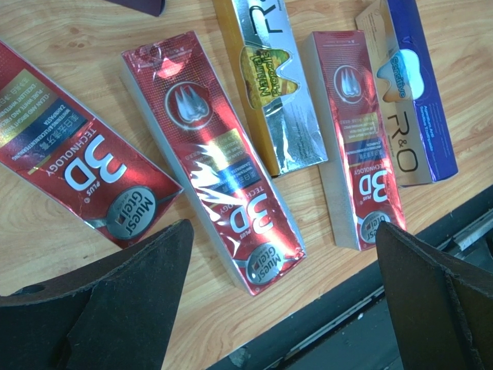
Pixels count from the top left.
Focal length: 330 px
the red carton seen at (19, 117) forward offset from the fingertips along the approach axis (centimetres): 8
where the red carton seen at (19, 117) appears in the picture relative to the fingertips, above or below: above
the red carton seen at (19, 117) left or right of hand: left
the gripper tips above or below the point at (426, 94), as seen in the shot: below
